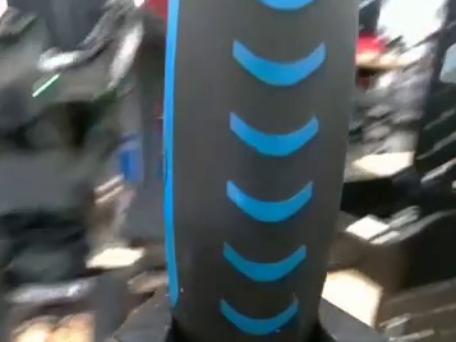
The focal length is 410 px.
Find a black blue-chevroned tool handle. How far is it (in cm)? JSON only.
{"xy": [259, 78], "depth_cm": 6.1}
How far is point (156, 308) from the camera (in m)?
0.09
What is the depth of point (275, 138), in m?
0.06
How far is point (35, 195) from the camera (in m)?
0.24
